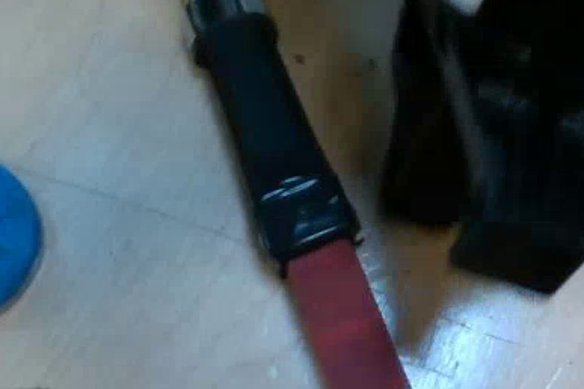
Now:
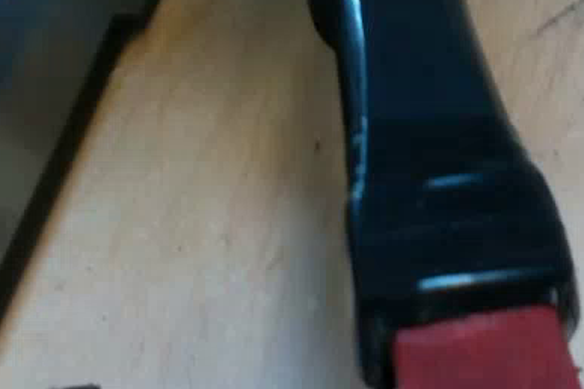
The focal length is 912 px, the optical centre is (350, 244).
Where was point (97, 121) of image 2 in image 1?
out of view
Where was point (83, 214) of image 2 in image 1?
out of view
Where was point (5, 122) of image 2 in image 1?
out of view
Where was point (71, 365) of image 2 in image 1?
out of view
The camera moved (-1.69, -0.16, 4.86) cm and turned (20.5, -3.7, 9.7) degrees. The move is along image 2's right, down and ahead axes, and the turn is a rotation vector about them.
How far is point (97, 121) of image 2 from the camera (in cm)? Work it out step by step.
Match in image 1: out of view, so can't triangulate
Depth: about 30.1 cm
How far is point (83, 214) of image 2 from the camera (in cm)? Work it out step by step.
Match in image 1: out of view, so can't triangulate
Depth: about 28.2 cm
